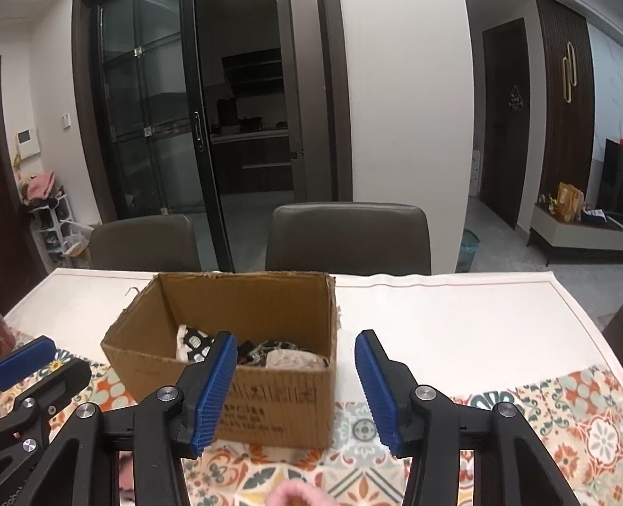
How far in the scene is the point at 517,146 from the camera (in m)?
2.187

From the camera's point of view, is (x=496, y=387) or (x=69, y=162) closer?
(x=496, y=387)

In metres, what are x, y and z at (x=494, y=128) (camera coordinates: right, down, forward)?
(2.078, -1.406, 2.606)

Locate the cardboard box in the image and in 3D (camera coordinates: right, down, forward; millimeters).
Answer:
(244, 389), at (-55, 114, 220)

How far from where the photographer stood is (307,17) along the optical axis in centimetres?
112.2

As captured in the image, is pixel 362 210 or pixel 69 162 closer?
pixel 362 210

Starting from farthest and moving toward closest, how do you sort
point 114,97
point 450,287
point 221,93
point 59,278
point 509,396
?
1. point 221,93
2. point 114,97
3. point 59,278
4. point 450,287
5. point 509,396

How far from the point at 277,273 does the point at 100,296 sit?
517 mm

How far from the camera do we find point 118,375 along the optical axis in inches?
9.47

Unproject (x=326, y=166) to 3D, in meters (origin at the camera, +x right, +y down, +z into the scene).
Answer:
(0.084, -0.459, 1.504)

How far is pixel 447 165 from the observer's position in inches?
48.36

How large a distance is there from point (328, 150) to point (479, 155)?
2.563m

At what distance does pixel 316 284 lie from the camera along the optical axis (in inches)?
13.26

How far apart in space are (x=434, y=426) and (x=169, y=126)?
5.542 feet

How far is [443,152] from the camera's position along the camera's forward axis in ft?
3.942

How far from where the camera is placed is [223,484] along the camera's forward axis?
23.5cm

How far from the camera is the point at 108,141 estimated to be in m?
1.381

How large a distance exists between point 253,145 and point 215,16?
5.861ft
